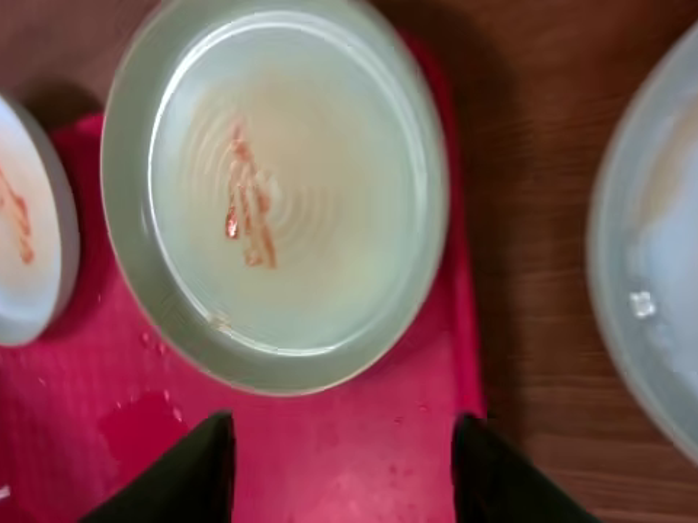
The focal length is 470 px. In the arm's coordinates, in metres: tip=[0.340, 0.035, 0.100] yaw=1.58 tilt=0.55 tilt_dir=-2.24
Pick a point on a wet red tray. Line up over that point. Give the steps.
Wet red tray: at (87, 398)
Where the gripper would land: (459, 324)
Offset right in the image ≈ -0.245 m
Offset up in the image ≈ -0.079 m
Image right, in the arm's axes = (cos(yaw), sin(yaw)) = (cos(1.58), sin(1.58)) = (-0.009, 1.000)
Image up, in the arm's axes = (-sin(yaw), cos(yaw)) = (-1.000, -0.009)
Move = offset right × image right + offset up × image up = -0.245 × (-0.009, 1.000) + (-0.079) × (-1.000, -0.009) = (0.081, -0.244) m
Goal = tip + move = (0.340, 0.035) + (0.081, -0.244) = (0.421, -0.209) m
Distance to move = √(0.081² + (-0.244)²) = 0.257 m
Lined up already (within 0.02 m)? 0.257 ≥ 0.02, so no
